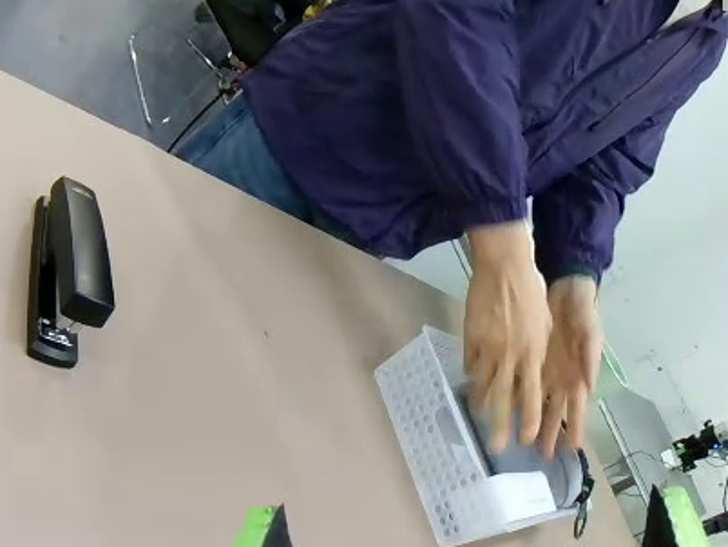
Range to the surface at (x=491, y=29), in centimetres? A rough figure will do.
Estimated at 55 centimetres.

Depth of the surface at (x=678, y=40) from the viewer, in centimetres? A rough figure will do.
Around 70 centimetres.

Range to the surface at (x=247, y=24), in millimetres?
Estimated at 1804 millimetres.

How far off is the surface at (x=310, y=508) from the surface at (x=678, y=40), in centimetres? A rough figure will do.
66 centimetres

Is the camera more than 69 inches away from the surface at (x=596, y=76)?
No.

